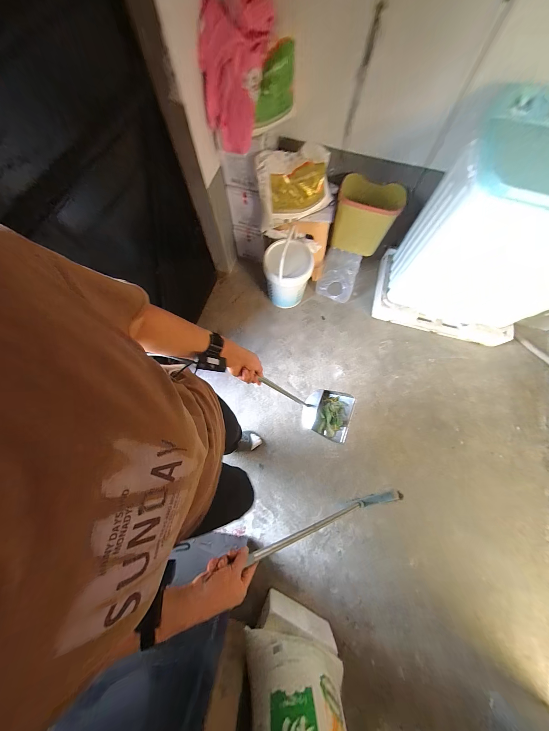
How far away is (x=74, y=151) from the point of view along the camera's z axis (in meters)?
0.82

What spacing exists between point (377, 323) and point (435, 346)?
0.43m

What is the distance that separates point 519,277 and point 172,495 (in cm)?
184.3

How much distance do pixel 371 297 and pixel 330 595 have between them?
1.84 metres

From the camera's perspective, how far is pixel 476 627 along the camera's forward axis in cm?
115.0

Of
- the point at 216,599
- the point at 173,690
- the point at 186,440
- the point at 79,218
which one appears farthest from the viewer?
the point at 79,218

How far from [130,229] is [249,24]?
0.93 meters

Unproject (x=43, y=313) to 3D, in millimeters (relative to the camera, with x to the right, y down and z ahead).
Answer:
(-192, -43, 198)

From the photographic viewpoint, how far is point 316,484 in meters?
1.40

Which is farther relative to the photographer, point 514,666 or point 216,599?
point 514,666

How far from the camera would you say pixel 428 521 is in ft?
4.38

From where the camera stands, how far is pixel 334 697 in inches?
34.08

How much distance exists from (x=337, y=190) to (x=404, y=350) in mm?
1112

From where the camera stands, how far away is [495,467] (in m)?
1.48

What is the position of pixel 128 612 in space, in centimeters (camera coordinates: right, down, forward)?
(-14.5, 24.5, 23.6)

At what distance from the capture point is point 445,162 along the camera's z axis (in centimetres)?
123.6

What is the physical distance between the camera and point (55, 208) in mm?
597

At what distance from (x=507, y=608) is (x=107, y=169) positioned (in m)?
2.76

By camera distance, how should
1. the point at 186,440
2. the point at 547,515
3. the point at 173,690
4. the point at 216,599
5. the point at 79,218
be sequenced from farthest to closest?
the point at 547,515 → the point at 79,218 → the point at 173,690 → the point at 216,599 → the point at 186,440

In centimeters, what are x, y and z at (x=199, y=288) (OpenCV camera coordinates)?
(-57.2, -58.4, 180.5)

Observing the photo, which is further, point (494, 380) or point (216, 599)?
point (494, 380)

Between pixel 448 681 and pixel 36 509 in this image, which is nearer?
pixel 36 509

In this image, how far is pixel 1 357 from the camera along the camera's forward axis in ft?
0.54
